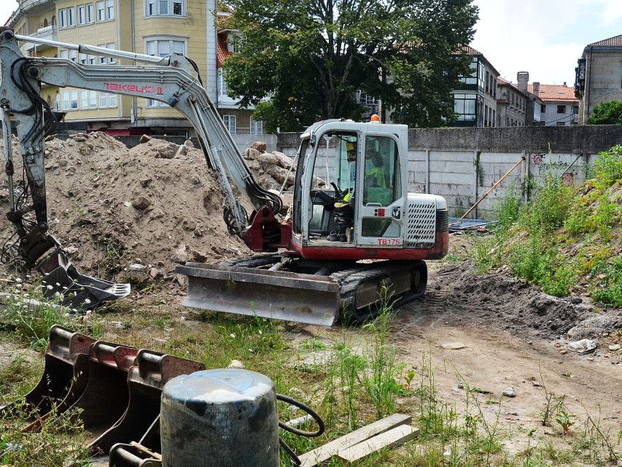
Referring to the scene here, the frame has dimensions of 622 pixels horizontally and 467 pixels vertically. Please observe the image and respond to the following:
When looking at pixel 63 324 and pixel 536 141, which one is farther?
pixel 536 141

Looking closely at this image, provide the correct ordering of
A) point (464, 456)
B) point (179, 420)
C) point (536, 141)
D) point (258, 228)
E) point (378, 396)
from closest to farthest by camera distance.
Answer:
1. point (179, 420)
2. point (464, 456)
3. point (378, 396)
4. point (258, 228)
5. point (536, 141)

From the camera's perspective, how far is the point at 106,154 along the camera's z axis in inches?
532

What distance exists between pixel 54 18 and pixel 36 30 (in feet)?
8.44

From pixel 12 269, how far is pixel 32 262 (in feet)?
7.48

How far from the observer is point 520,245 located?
10.4m

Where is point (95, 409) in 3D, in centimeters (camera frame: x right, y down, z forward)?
(-160, 130, 522)

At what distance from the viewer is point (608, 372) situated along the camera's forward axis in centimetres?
676

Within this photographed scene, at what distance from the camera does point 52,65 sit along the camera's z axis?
852 cm

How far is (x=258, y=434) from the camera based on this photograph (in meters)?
3.36

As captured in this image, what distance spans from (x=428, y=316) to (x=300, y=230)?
204cm

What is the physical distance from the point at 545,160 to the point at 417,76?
1449 centimetres

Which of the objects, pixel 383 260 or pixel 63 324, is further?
pixel 383 260

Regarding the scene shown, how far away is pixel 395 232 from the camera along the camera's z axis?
8868mm

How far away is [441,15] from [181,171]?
69.1 ft

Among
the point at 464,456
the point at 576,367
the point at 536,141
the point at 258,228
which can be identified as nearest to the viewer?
the point at 464,456

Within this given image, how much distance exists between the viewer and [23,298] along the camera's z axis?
26.0 ft

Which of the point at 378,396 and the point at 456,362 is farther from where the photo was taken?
the point at 456,362

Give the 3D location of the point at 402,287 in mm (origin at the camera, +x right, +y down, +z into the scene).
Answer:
(1275, 750, 9722)

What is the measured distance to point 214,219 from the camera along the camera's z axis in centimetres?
1200

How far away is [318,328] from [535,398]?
9.84ft

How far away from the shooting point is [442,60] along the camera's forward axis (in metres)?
30.2

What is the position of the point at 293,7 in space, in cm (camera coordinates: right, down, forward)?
(-73, -946, 2929)
